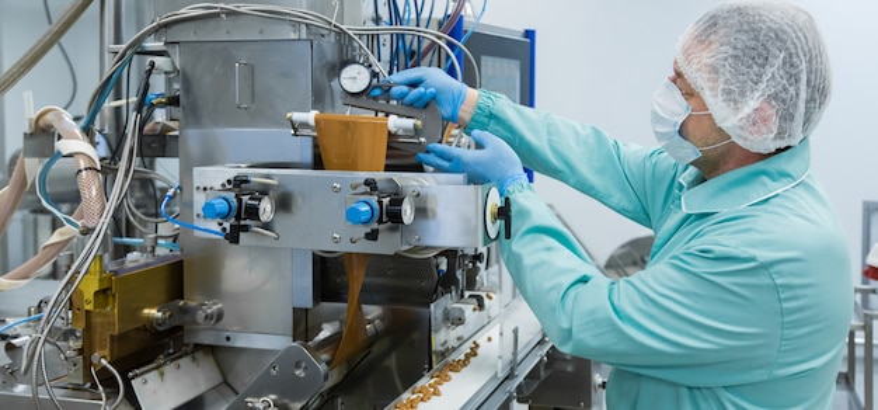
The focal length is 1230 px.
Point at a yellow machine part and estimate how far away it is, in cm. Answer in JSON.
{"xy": [125, 308], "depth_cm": 219.3}
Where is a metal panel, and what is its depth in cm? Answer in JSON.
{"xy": [341, 190], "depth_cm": 205.6}
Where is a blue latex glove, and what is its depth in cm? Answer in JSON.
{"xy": [477, 160], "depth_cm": 220.7}
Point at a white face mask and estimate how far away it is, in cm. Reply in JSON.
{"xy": [672, 124], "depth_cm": 217.7}
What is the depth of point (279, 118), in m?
2.257
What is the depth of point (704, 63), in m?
2.122
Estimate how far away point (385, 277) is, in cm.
258.7
